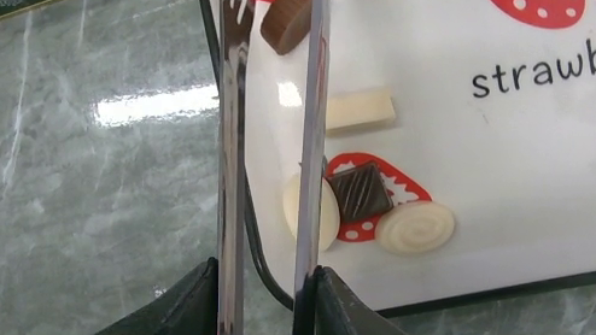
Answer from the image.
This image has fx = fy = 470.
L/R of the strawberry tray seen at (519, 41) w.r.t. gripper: right
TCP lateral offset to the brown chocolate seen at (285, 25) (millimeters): 4 to the right
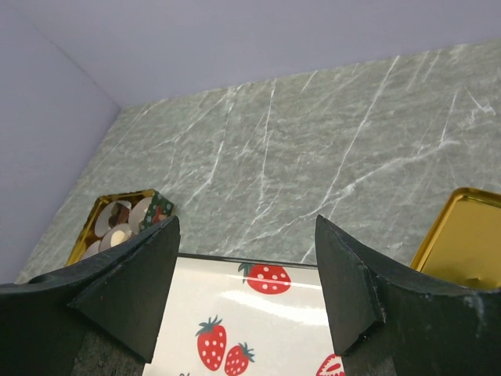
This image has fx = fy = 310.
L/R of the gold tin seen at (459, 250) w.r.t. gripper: right
